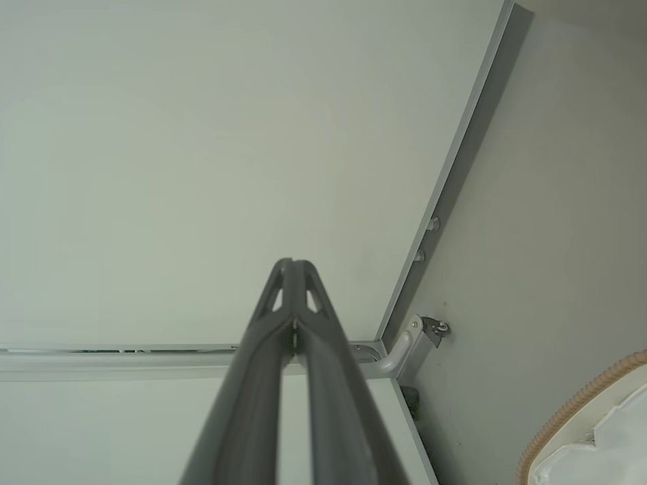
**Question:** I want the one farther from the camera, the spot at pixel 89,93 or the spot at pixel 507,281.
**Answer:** spot at pixel 507,281

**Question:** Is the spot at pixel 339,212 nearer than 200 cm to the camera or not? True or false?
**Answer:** true

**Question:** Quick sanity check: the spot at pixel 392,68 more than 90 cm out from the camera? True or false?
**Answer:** false

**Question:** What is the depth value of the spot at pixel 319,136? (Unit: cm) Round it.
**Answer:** 63

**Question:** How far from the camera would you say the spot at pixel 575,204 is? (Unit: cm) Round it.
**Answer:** 53

